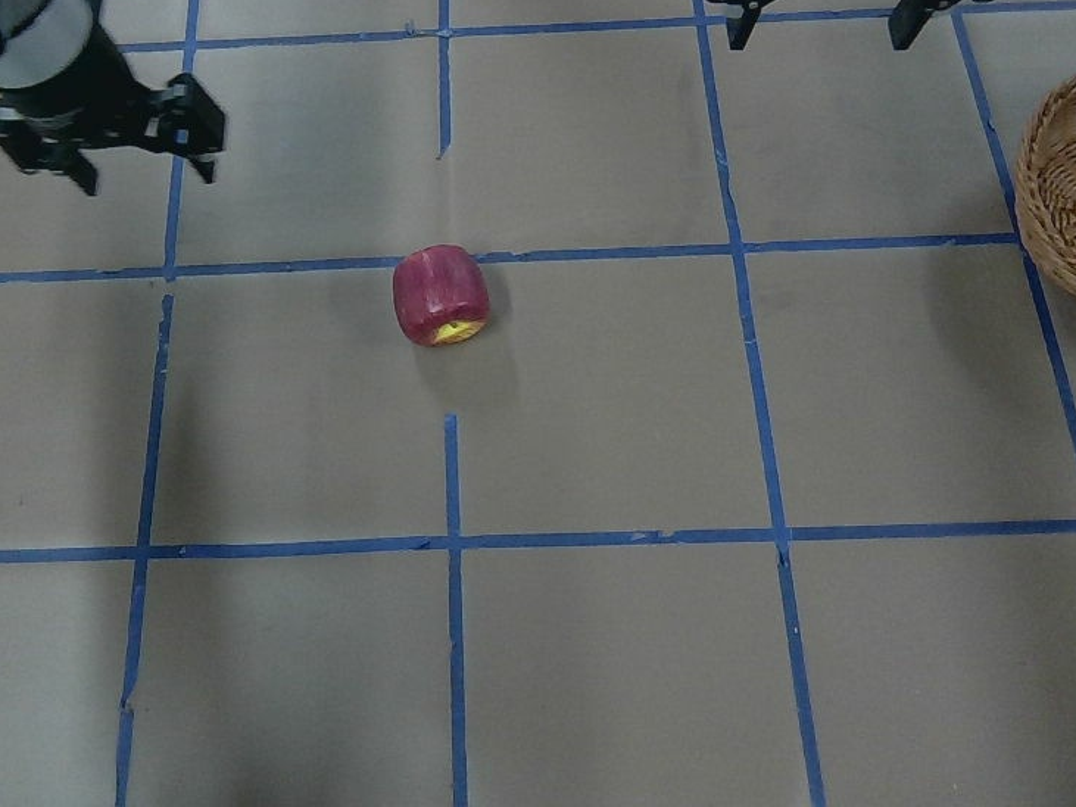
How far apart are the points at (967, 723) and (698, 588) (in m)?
0.198
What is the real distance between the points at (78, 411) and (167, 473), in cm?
9.4
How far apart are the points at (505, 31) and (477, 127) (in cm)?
11.0
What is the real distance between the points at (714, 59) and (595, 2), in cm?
12.7
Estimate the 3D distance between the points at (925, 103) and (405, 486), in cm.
57.4
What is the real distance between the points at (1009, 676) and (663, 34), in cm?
59.5
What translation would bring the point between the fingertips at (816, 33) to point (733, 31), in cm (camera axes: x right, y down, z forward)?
-5.0, 0.2, -1.2
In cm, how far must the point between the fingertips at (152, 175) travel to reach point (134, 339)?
17.1
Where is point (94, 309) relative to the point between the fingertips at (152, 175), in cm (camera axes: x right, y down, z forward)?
-8.0, 10.3, 11.5
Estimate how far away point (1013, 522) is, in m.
0.771
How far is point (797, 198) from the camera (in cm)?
89.3
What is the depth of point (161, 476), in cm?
82.3
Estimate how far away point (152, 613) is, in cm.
77.4
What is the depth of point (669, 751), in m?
0.717
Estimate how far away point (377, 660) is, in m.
0.753
